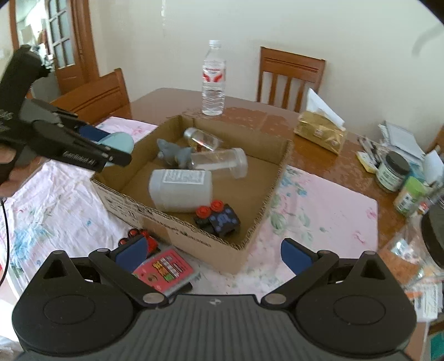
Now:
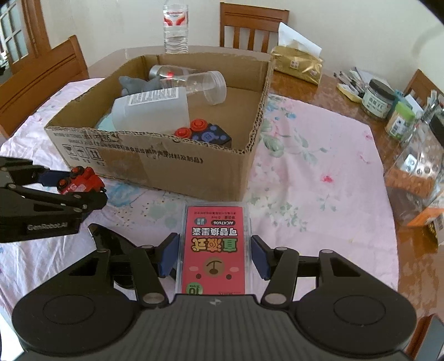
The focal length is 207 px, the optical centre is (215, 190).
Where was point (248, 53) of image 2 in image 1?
[279, 112]
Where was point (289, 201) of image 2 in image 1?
[277, 275]
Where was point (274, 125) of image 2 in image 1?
[284, 201]
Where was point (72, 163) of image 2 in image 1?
[110, 210]
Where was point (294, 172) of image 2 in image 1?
hidden
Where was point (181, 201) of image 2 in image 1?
[194, 262]
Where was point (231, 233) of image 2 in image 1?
hidden
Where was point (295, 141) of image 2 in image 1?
[298, 220]
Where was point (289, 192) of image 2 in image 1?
[280, 267]
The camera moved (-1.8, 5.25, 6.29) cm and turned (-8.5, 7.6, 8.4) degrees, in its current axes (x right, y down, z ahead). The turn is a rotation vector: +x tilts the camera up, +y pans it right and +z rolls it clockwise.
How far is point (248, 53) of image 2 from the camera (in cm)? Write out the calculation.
Same point in image 1: (279, 112)
Lens distortion: too large to triangulate
Depth by eye ≈ 51.0 cm
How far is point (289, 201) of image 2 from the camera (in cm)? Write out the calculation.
Same point in image 1: (277, 275)
Lens distortion: too large to triangulate
Depth by eye ≈ 21.5 cm
